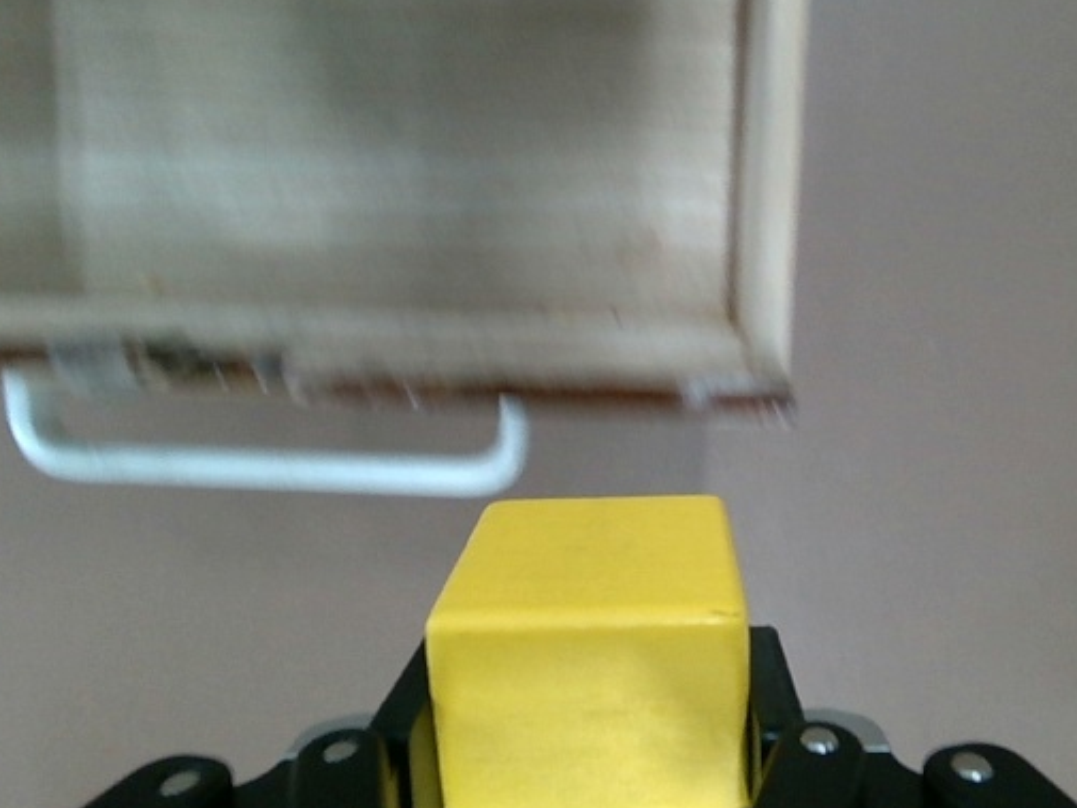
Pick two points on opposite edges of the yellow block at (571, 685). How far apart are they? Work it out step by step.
True span ≈ 5.1 cm
Endpoints: (431, 685), (747, 685)
Span in the image = 747 - 431 = 316 px
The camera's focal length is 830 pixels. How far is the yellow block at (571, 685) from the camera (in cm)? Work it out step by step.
Distance = focal length × true span / span in the image = 830 × 5.1 / 316 = 13.4 cm
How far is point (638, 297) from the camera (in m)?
0.303
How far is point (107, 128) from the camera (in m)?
0.304
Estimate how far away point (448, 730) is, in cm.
13.4
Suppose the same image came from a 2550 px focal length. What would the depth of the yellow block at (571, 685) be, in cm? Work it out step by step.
Distance = focal length × true span / span in the image = 2550 × 5.1 / 316 = 41.2 cm
